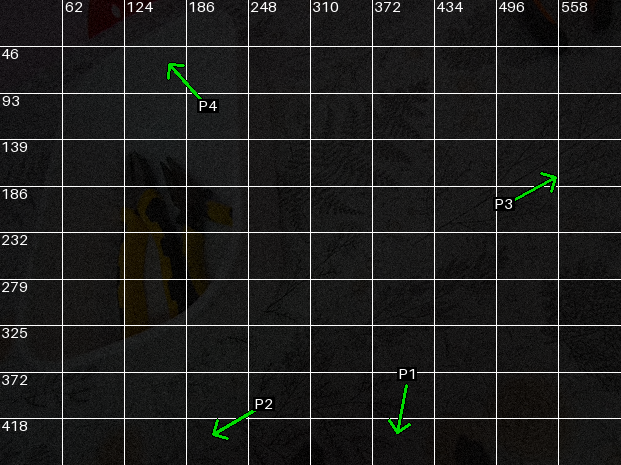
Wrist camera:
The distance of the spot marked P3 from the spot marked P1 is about 158 millimeters.
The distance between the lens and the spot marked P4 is 367 millimeters.
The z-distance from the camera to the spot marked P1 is 207 millimeters.
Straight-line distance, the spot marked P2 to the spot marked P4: 271 millimeters.
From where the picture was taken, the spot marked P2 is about 267 millimeters away.
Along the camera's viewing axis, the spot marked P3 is 206 millimeters out.
